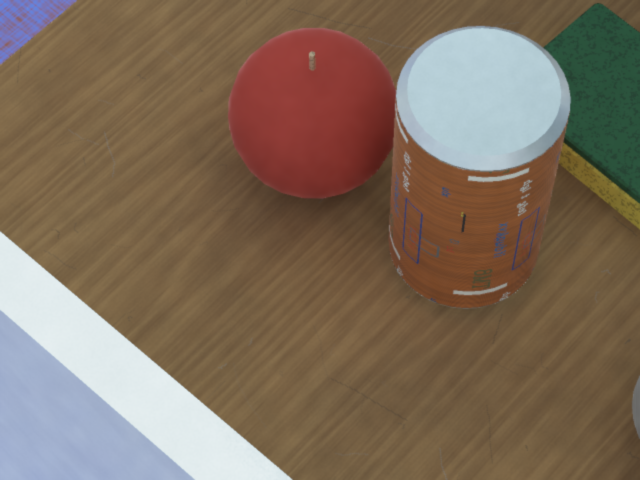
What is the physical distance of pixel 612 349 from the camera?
69.7 centimetres

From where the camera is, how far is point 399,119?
2.026ft

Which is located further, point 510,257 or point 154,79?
point 154,79

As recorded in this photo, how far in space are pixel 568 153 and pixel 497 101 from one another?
123 millimetres

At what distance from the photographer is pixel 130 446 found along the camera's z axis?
541 millimetres

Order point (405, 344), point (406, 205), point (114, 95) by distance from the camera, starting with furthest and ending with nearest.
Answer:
point (114, 95) > point (405, 344) > point (406, 205)

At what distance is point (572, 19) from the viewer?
78.2cm

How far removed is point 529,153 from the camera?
1.982 ft

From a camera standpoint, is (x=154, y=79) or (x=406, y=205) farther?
(x=154, y=79)

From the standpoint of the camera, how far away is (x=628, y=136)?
2.361 feet

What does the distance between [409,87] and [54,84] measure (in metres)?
0.219

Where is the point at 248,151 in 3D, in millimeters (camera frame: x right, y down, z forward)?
(-31, -38, 698)

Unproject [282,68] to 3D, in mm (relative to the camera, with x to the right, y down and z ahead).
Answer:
(-16, -72, 687)

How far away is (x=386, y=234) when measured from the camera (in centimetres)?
72.6

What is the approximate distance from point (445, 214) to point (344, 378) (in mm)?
96

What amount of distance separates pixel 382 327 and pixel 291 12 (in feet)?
0.569

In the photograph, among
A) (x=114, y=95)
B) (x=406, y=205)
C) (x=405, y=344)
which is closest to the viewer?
(x=406, y=205)

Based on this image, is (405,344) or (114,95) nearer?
(405,344)

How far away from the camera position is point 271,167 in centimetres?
69.4

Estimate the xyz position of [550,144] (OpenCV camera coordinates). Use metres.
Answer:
(0.086, -0.036, 0.608)

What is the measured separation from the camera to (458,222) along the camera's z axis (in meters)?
0.639

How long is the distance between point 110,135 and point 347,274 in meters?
0.131

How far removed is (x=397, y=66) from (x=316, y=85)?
9.7 cm
